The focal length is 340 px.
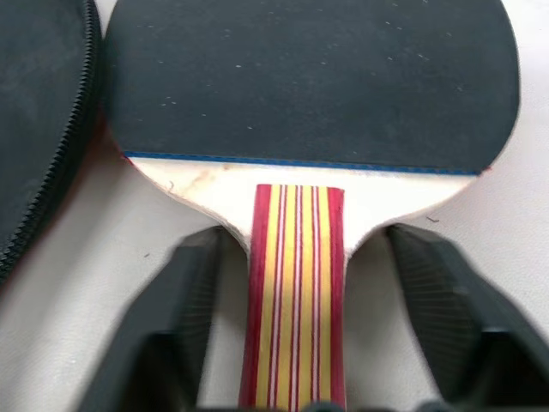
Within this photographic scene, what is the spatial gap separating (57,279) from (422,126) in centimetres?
13.0

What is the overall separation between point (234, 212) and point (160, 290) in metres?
0.036

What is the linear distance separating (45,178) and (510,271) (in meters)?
0.159

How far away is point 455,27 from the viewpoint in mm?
121

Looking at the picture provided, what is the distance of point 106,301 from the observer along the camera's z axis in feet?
0.352

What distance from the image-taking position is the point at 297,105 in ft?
0.368

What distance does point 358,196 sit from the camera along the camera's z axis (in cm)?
10.3

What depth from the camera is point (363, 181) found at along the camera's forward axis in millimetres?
104

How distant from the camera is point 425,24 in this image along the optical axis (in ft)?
0.400

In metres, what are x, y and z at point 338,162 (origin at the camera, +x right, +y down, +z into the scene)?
(0.022, -0.013, 0.106)

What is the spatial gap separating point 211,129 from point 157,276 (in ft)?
0.180

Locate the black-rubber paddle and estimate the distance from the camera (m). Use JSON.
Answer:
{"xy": [313, 81], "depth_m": 0.115}

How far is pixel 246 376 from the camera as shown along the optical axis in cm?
8.0

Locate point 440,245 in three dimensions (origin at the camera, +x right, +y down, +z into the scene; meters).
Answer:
(0.042, 0.010, 0.083)

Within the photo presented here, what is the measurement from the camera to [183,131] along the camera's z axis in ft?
0.358
